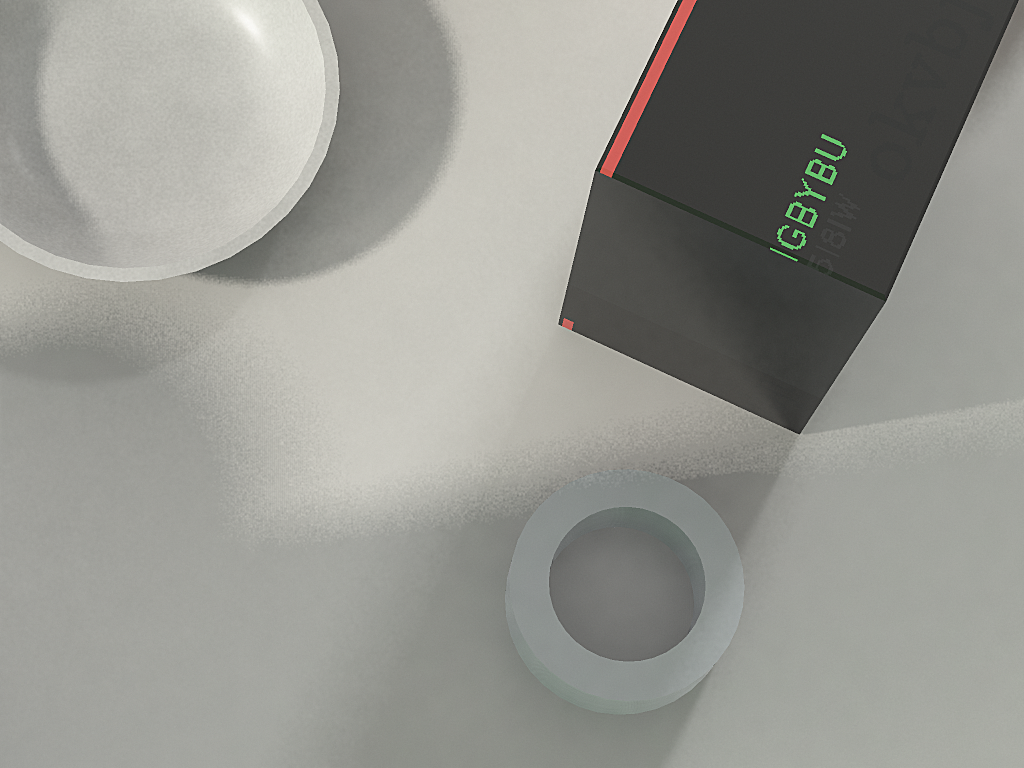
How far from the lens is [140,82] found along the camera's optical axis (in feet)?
1.78

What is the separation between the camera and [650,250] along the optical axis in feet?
1.54

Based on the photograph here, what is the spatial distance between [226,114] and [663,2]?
0.335 feet

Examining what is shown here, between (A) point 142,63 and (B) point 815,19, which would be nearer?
(B) point 815,19

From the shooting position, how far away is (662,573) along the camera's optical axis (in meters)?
0.52

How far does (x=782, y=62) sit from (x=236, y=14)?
0.15m

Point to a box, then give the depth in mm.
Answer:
(773, 187), 446 mm

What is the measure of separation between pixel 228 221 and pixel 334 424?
49 millimetres

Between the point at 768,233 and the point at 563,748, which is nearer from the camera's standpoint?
the point at 768,233

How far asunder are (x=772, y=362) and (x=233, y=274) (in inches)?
4.75

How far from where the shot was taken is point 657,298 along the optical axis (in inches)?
19.42

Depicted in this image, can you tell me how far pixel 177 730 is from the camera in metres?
0.51

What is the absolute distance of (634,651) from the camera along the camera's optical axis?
1.700 ft

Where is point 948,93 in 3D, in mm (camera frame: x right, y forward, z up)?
(80, 453, 53)

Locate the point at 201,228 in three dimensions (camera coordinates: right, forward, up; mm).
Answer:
(-67, 531, 33)

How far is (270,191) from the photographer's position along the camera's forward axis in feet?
1.74

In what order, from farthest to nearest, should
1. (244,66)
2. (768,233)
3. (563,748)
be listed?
(244,66), (563,748), (768,233)

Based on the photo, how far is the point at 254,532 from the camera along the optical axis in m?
0.52
